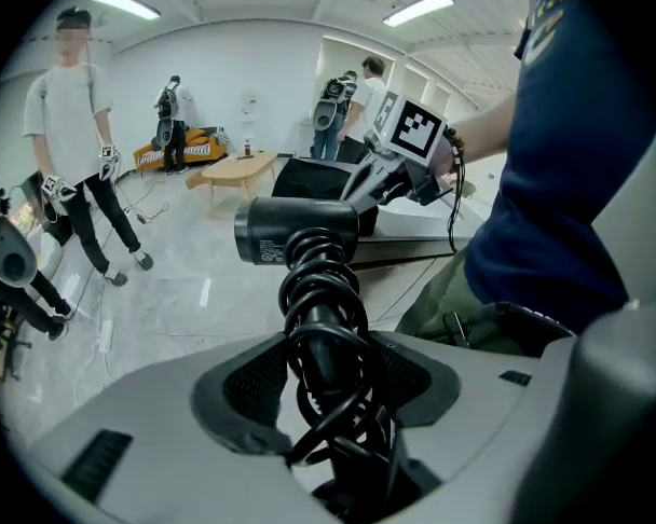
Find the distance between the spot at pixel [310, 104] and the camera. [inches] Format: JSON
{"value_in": 91}
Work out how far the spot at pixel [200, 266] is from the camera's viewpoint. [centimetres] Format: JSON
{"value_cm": 102}
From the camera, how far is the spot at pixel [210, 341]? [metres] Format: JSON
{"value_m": 0.74}
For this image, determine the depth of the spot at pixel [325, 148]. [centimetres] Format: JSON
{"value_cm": 239}
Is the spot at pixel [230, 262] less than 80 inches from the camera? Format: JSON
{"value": true}
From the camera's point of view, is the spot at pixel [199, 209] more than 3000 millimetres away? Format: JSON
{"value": false}
